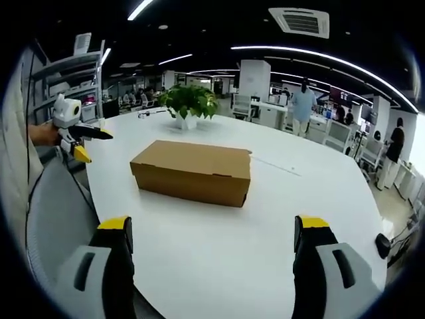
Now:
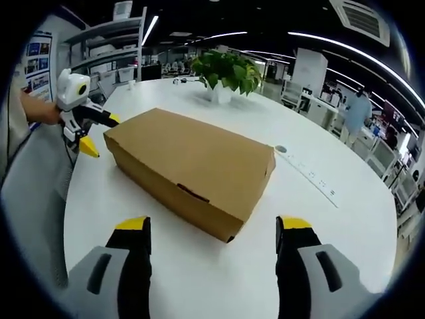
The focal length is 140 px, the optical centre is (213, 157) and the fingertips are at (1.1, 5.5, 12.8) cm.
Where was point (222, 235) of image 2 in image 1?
[237, 202]
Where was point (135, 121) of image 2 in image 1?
[149, 150]
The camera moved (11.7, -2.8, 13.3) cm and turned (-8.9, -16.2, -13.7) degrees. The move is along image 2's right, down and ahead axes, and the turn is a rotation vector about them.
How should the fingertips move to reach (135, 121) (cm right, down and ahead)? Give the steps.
Match in image 1: (149, 150)
Lens distortion: too large to triangulate
Estimated depth ≈ 26.3 cm
Right of the camera ≈ -16.9 cm
Down from the camera ≈ -7.8 cm
Offset = (right, down, depth) - fingertips = (-16.9, -7.8, 26.3) - (1.1, 5.5, 12.8) = (-18.0, -13.3, 13.5) cm
Is that point where the fingertips would close? no
